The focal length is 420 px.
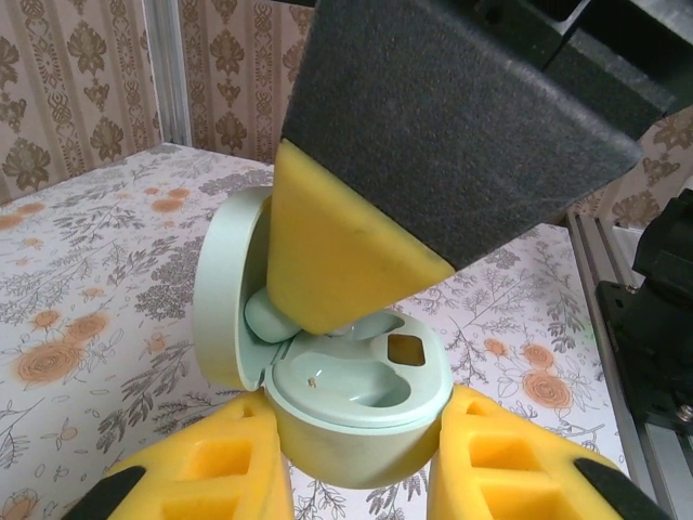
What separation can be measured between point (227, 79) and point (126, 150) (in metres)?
0.22

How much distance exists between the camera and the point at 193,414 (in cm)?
29.9

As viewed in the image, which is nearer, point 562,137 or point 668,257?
point 562,137

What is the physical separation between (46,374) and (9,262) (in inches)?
7.21

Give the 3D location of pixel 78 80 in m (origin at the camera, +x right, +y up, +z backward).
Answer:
(-0.406, 0.269, -0.623)

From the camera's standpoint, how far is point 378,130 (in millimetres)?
64

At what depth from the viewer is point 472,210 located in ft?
0.21

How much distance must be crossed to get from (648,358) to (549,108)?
0.41m

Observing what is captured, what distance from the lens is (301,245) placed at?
0.07m

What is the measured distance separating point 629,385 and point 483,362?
0.396 feet

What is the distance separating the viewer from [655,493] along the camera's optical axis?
0.28 meters

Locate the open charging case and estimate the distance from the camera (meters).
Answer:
(356, 379), 0.089 meters

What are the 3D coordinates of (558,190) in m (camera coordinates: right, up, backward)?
(0.031, 0.011, -0.063)

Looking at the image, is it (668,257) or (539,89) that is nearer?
(539,89)

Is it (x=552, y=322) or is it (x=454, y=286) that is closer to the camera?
(x=552, y=322)

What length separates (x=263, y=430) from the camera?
2.81 inches

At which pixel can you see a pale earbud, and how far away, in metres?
(264, 317), 0.089 metres

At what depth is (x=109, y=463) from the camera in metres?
0.26

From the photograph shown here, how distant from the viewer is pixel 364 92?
0.06 meters
